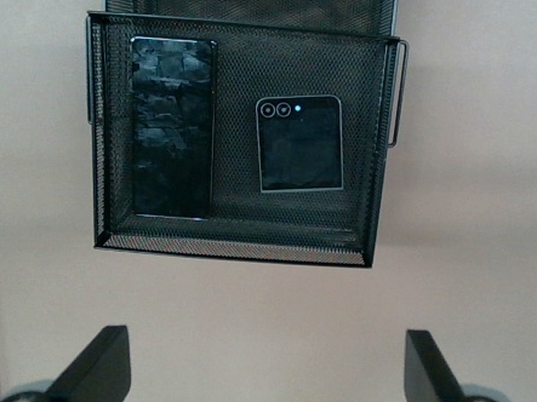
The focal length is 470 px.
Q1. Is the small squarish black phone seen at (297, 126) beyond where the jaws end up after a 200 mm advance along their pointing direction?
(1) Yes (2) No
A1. 1

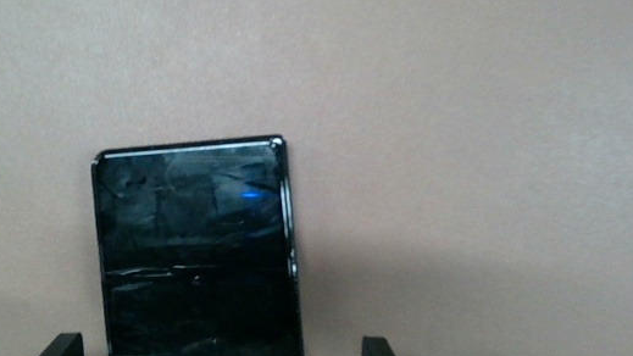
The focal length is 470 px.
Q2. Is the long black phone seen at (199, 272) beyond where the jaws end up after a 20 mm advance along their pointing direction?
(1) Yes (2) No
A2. 2

